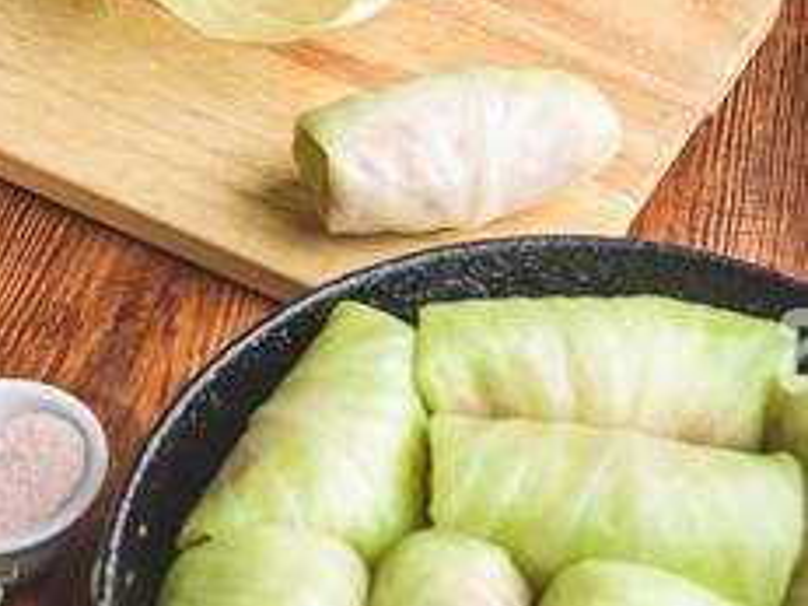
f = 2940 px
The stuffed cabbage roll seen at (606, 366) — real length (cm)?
10.9 centimetres

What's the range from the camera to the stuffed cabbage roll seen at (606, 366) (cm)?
85.1 centimetres

